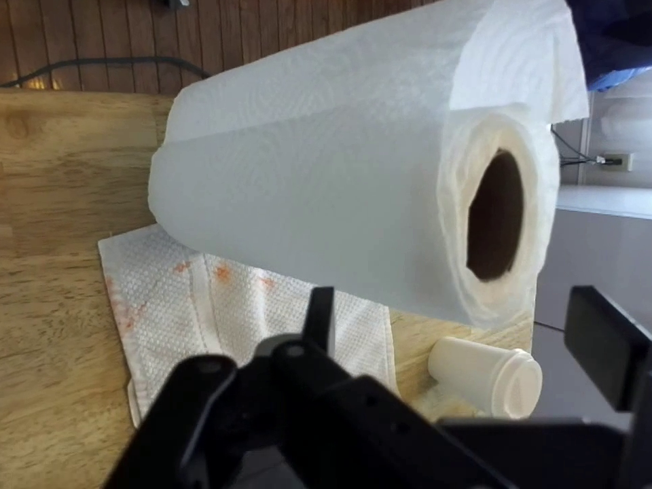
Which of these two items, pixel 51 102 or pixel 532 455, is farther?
pixel 51 102

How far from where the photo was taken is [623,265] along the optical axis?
1.663 metres

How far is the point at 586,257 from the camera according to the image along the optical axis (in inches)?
69.37

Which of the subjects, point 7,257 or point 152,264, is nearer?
point 7,257

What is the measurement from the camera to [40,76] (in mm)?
1220

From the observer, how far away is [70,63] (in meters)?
1.250

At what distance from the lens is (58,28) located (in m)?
1.224

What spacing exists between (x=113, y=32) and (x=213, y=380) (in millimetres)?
1398

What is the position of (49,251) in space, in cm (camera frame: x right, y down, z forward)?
(-19.2, 0.5, 36.2)

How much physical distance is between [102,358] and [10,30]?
1106 millimetres

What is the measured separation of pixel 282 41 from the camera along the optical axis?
1542 mm

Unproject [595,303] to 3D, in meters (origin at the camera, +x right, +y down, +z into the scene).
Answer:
(0.079, 0.017, 0.141)

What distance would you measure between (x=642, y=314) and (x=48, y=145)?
71.66 inches

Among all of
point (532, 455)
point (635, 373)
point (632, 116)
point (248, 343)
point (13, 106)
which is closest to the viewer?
point (532, 455)

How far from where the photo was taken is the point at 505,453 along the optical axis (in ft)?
0.283

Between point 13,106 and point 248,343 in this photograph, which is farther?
point 248,343

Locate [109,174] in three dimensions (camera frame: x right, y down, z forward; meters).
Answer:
(-0.158, -0.051, 0.377)

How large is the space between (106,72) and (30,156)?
3.527 feet

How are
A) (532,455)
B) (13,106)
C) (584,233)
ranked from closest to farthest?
(532,455) < (13,106) < (584,233)

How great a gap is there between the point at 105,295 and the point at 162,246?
0.178 feet

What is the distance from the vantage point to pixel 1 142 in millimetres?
340

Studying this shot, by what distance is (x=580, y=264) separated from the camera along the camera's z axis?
1.783 metres

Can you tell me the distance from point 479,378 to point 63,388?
410 millimetres
